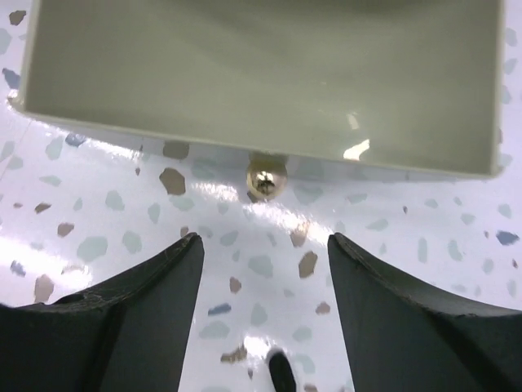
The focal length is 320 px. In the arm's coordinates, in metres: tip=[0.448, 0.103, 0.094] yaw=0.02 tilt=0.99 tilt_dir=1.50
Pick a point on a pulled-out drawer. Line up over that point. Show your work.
Pulled-out drawer: pixel (261, 73)
Spot straight below the gripper: (250, 238)
Error right in the image: about 0.006 m
Error up in the image: about 0.120 m
Image right, in the arm's axes = (cos(yaw), sin(yaw)) = (cos(0.02), sin(0.02)) = (1.000, 0.020)
Image up, in the arm's axes = (-sin(yaw), cos(yaw)) = (-0.020, 1.000)
Move = error right * image right + error up * image up = 0.006 * (1.000, 0.020) + 0.120 * (-0.020, 1.000) = (0.004, 0.120) m
Target = tip + move = (0.448, 0.103) + (0.004, 0.120) = (0.452, 0.223) m
Length of the move = sqrt(0.004^2 + 0.120^2) = 0.120 m
Lined up before moving (within 0.02 m)? 0.120 >= 0.02, so no
